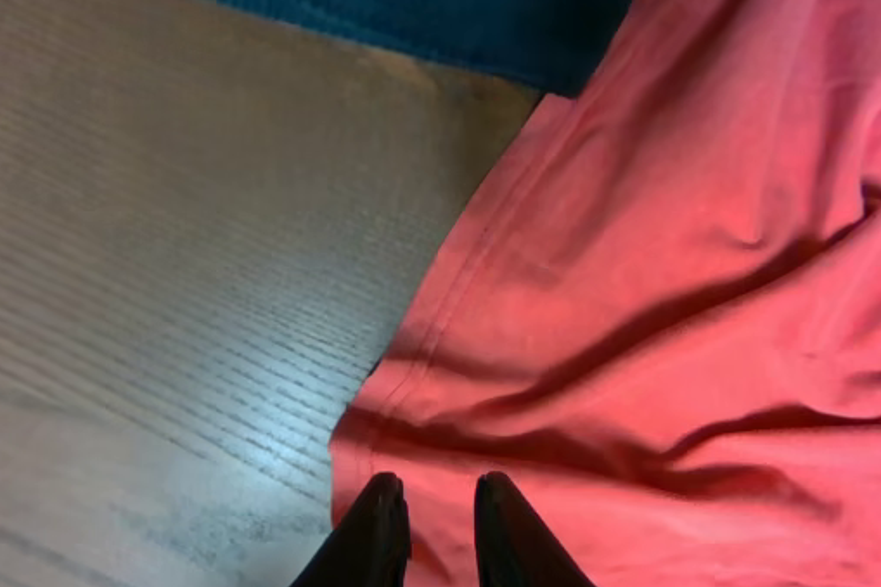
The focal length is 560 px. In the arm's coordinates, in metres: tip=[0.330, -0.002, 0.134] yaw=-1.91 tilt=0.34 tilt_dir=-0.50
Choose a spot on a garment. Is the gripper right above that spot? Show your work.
Garment: pixel (693, 341)
Spot straight below the gripper: (420, 340)
Gap right in the picture ≈ 0.118 m
Gap up in the picture ≈ 0.000 m
Picture right, in the arm's axes = (cos(yaw), sin(yaw)) = (cos(-1.91), sin(-1.91)) = (-0.333, -0.943)
Picture up, in the arm's axes = (-sin(yaw), cos(yaw)) = (0.943, -0.333)
Move = gap right × picture right + gap up × picture up = 0.118 × (-0.333, -0.943) + 0.000 × (0.943, -0.333) = (-0.039, -0.111) m
Goal = tip + move = (0.330, -0.002) + (-0.039, -0.111) = (0.291, -0.113) m
Distance to move = √((-0.039)² + (-0.111)²) = 0.118 m
Lined up (within 0.02 m)? 0.118 ≥ 0.02, so no
